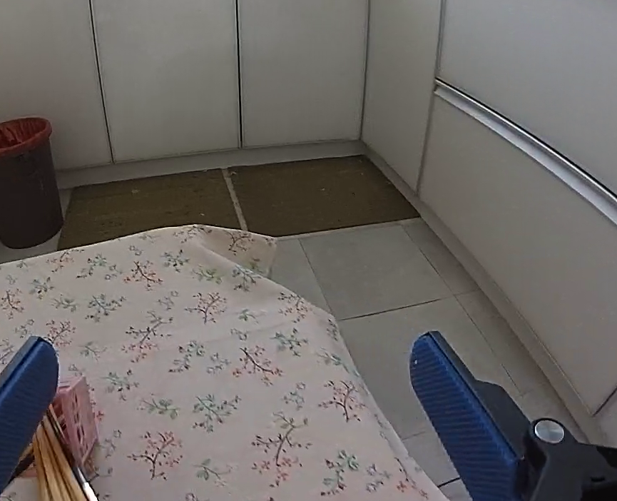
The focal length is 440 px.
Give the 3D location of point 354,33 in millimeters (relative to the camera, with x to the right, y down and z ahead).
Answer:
(155, -637, 1198)

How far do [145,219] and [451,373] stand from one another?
1145mm

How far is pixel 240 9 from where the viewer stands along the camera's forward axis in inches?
41.72

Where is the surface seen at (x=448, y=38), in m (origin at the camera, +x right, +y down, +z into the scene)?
(0.327, -0.456, 0.863)

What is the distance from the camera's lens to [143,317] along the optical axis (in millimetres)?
521

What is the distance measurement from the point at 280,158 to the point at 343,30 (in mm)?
462

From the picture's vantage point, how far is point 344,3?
1.13 metres

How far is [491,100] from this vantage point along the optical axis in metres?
0.79

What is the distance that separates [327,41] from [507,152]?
2.226 ft

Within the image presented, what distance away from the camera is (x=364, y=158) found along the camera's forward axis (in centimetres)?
148.0

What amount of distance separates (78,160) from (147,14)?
1.619 feet

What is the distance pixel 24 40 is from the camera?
2.962 ft

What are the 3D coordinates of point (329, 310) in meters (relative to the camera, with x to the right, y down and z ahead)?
(0.047, 0.125, 0.927)

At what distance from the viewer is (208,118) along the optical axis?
123.6cm

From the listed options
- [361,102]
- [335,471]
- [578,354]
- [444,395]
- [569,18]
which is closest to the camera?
[444,395]

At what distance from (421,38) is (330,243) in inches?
22.15

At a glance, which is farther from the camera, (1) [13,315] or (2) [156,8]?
(2) [156,8]

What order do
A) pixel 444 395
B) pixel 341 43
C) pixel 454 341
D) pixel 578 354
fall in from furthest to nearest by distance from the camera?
pixel 341 43 > pixel 454 341 > pixel 578 354 > pixel 444 395

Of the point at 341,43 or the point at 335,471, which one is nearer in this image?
the point at 335,471

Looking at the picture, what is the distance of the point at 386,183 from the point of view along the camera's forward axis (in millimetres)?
1356

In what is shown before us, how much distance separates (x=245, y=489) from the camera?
0.36 metres

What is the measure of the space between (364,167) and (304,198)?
289 millimetres

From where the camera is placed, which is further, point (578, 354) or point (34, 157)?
point (34, 157)
